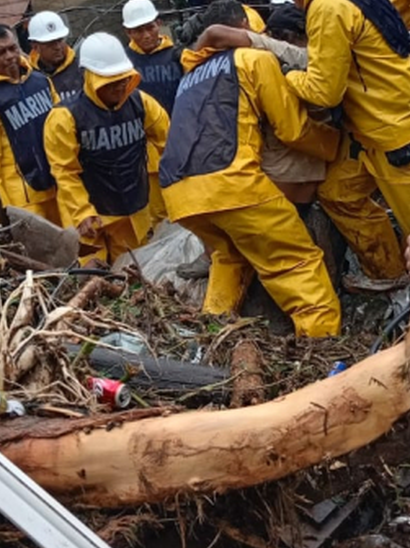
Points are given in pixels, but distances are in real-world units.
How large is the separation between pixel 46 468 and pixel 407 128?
2.53 metres

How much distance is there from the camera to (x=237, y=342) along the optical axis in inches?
132

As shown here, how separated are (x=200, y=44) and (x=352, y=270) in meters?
1.62

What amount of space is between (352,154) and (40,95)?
211 centimetres

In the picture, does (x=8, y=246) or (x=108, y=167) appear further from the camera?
(x=108, y=167)

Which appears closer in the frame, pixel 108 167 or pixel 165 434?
pixel 165 434

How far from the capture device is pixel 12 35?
5803 millimetres

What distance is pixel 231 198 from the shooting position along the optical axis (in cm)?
424

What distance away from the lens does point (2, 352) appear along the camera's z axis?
2914mm

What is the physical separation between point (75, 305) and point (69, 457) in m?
0.65

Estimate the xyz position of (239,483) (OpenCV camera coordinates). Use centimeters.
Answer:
(9, 54, 257)

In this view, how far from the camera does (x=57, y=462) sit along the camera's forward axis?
8.70 feet

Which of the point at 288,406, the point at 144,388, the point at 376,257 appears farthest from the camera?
the point at 376,257

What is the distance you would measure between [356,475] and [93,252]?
10.4ft

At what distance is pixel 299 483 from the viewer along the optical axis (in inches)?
102

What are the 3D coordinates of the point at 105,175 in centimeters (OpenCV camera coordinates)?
(-58, -57, 552)

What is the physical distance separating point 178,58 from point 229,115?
83.7 inches

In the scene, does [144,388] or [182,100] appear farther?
[182,100]

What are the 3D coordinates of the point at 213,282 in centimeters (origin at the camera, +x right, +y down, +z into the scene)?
(4, 3, 475)

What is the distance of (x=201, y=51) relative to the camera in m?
4.48

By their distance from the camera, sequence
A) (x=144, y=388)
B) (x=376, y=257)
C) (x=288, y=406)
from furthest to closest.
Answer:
(x=376, y=257) > (x=144, y=388) > (x=288, y=406)

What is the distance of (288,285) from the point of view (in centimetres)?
448

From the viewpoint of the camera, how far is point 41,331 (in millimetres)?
2905
